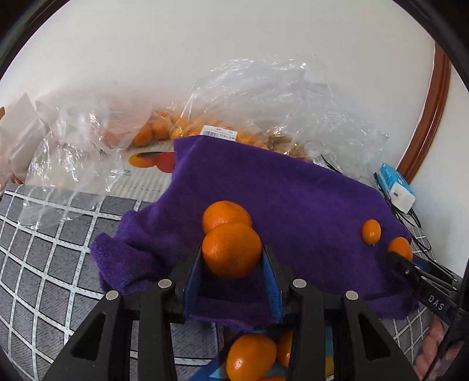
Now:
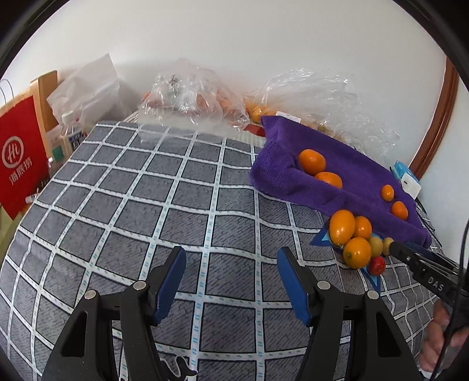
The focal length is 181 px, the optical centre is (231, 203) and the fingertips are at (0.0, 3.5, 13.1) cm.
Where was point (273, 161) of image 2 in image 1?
[107, 273]
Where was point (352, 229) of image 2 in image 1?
[262, 366]
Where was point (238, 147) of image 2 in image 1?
[115, 211]
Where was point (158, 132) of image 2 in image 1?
[40, 200]
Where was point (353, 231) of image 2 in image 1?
[267, 367]
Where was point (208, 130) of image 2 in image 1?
[88, 188]
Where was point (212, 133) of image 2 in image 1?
[91, 191]
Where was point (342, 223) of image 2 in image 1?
[245, 358]
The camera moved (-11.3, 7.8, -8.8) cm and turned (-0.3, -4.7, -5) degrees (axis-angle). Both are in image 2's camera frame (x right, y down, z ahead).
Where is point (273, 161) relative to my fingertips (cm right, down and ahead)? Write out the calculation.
Match in image 1: (107, 273)
Lens distortion: too large to triangulate
Depth by eye ≈ 17.6 cm
Right of the camera ≈ 4.3 cm
Down from the camera ≈ -4.3 cm
From the fingertips = (right, down, depth) - fingertips = (4.3, -4.3, 17.6) - (0.0, 3.5, 13.1) = (4.3, -7.8, 4.5) cm
Is that point where the fingertips would close? no
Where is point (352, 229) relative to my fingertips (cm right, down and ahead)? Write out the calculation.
Match in image 1: (262, 366)
Lens distortion: too large to triangulate
Depth by eye ≈ 16.2 cm
Right of the camera ≈ 13.0 cm
Down from the camera ≈ 2.8 cm
From the fingertips = (right, down, depth) - fingertips = (13.0, 2.8, 16.2) - (0.0, 3.5, 13.1) = (13.0, -0.7, 3.1) cm
Is that point where the fingertips would close? no
